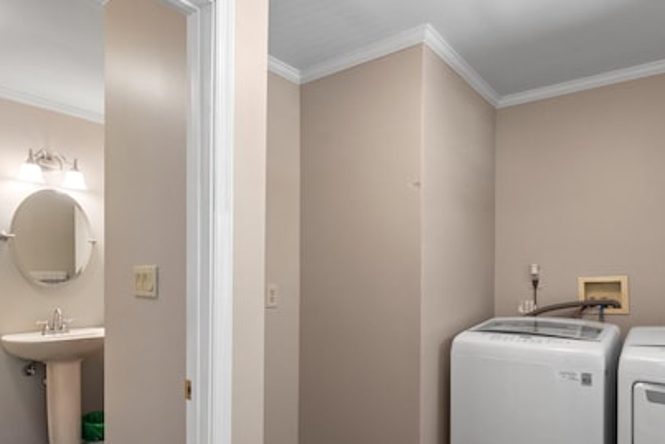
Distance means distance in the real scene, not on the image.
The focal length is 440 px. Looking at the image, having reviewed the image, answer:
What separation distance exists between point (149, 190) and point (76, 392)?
6.07ft

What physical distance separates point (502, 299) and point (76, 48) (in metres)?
2.67

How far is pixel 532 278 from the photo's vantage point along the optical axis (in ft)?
8.25

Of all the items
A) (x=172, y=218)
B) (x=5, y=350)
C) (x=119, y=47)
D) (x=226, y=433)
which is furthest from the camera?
(x=5, y=350)

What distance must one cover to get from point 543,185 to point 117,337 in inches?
92.2

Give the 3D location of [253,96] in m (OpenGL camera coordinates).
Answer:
(-0.23, 0.36, -1.36)

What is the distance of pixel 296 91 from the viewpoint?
258 cm

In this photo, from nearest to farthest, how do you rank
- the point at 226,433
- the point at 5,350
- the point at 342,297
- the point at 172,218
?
the point at 226,433 → the point at 172,218 → the point at 342,297 → the point at 5,350

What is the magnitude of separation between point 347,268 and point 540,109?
153 cm

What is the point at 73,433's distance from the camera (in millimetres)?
2650

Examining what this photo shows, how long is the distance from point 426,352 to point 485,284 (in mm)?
814

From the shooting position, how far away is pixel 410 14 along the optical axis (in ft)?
6.43

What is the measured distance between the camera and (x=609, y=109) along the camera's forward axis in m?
2.39

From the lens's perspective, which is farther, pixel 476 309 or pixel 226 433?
pixel 476 309

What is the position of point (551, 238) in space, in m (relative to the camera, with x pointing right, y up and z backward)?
(1.30, -0.10, -2.49)

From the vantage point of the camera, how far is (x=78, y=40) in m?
2.29

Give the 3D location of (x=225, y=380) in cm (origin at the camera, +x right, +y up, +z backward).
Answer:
(-29, -44, -119)

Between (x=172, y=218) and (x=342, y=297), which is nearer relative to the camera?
(x=172, y=218)

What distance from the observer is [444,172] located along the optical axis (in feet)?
7.13

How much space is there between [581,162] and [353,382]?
5.80 feet

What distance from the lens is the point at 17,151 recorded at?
2909 mm

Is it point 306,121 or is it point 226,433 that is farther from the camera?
point 306,121

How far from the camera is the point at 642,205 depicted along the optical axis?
2226mm
